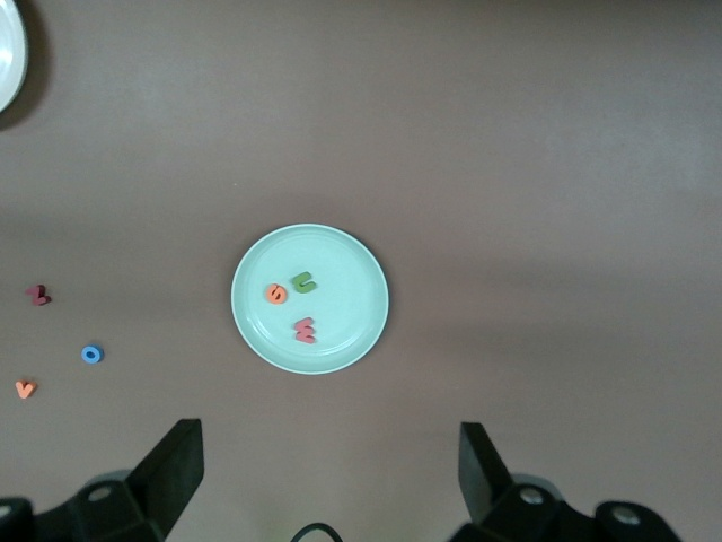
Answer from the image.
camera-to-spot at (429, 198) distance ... 21.6 inches
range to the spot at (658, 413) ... 24.2 inches
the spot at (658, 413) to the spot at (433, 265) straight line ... 15.5 inches
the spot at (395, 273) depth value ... 22.4 inches
